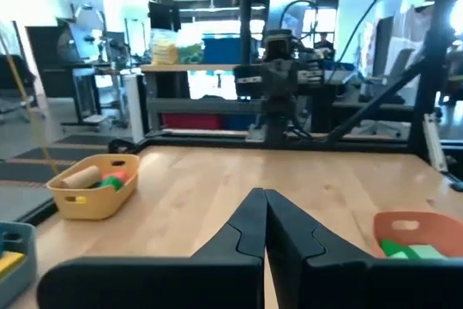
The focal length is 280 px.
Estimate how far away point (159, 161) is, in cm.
68.0
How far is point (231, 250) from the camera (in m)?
0.061
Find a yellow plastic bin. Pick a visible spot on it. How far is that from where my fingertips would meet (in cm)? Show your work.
Where the fingertips would meet: pixel (263, 206), depth ≈ 11.0 cm
Yellow plastic bin: pixel (93, 196), depth ≈ 41.3 cm
Ahead = object depth − fingertip depth = 41.3 − 11.0 = 30.3 cm
Right of the fingertips ≈ -22.5 cm
Down from the fingertips ≈ 4.0 cm
Straight-line distance = √(ahead² + right² + down²) = √(30.3² + (-22.5)² + 4.0²) = 38.0 cm
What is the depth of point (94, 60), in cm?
400.9
